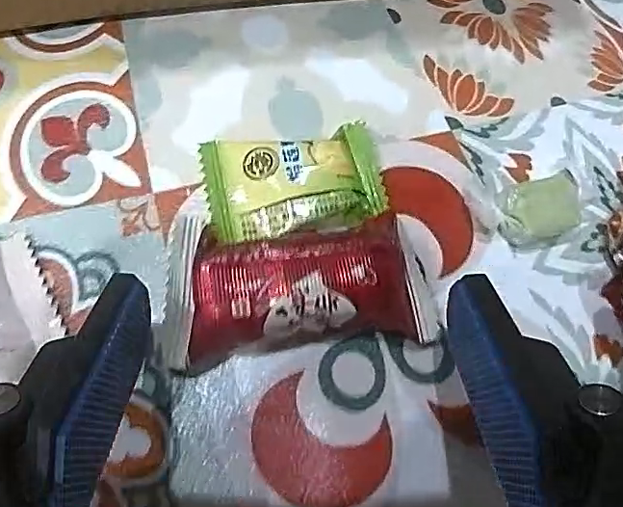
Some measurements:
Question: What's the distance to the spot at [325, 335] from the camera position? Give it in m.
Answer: roughly 0.147 meters

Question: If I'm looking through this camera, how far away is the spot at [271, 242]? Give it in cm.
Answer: roughly 13.9 centimeters

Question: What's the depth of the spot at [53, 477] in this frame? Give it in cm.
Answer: roughly 7.3 centimeters

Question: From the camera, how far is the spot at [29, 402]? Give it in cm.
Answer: roughly 8.0 centimeters

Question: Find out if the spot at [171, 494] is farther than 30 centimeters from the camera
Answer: no

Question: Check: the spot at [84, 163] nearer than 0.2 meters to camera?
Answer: yes

